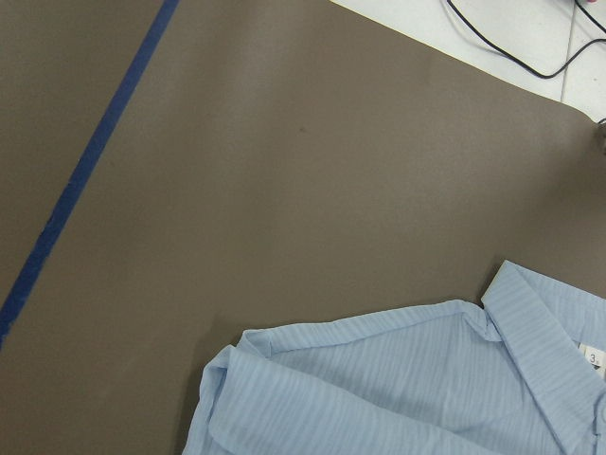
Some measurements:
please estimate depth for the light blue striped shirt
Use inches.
The depth is 12.1 in.

